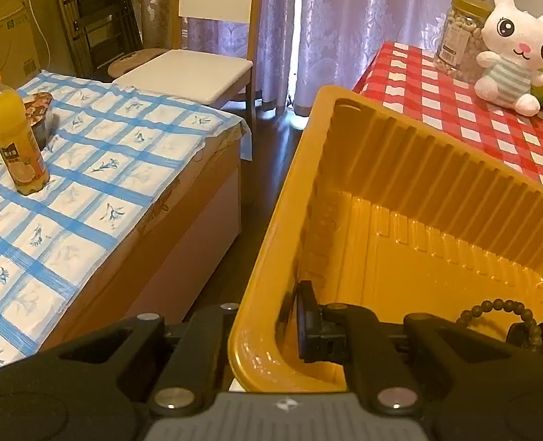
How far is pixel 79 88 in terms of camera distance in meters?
1.03

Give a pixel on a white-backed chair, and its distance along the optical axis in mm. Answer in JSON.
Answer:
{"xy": [214, 6], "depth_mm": 1265}

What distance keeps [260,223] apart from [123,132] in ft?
2.01

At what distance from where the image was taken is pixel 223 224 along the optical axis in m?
1.08

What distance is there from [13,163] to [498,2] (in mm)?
923

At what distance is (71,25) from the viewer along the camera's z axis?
4.746ft

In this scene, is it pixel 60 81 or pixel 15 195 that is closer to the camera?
pixel 15 195

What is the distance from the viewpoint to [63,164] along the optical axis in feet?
2.52

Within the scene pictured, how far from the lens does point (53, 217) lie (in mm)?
651

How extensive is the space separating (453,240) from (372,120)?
0.12 meters

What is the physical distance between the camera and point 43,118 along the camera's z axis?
0.77 metres

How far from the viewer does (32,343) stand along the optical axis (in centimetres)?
47.2

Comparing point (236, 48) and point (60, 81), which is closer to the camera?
point (60, 81)

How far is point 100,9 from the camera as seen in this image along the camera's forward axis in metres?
1.60

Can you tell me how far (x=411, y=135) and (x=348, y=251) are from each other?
9.2 centimetres

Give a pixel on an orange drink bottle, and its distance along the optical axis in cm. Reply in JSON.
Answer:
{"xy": [16, 133], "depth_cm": 61.5}

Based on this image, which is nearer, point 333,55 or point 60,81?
point 60,81

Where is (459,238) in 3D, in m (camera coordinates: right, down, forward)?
(0.148, 0.016, 0.275)

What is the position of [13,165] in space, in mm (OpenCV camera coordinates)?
(-534, -103, 646)

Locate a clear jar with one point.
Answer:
(459, 28)
